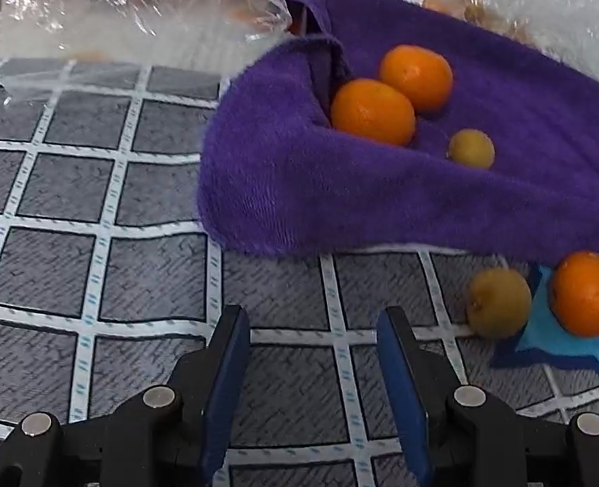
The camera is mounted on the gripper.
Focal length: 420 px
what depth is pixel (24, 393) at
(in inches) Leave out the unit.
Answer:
4.0
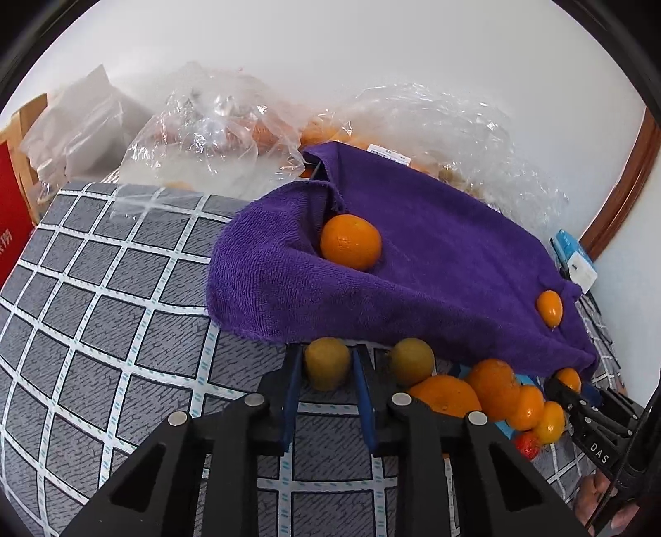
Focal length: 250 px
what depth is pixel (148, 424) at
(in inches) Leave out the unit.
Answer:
3.1
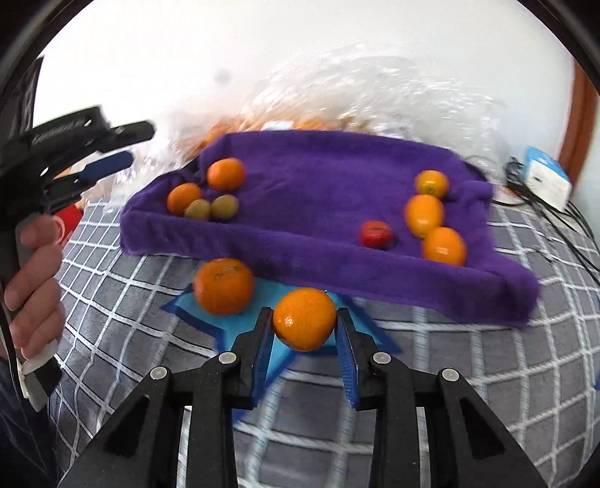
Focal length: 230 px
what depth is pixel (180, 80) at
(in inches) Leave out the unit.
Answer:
14.0
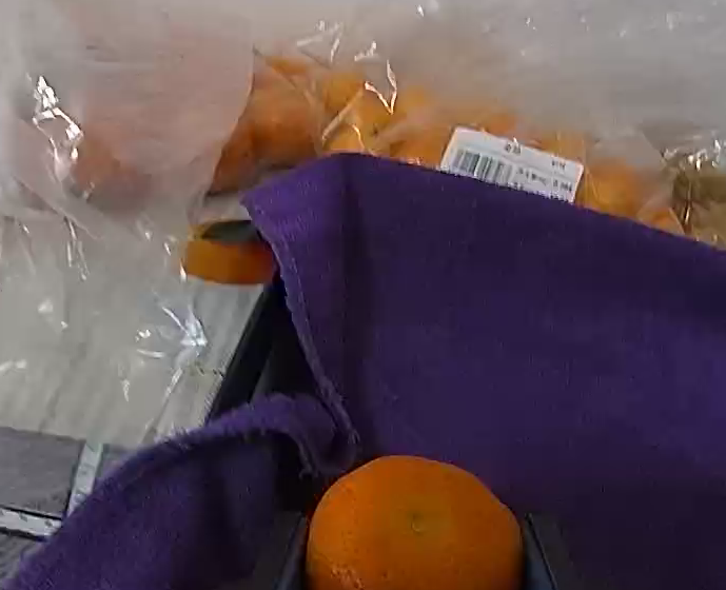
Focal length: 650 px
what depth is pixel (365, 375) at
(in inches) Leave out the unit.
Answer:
7.5
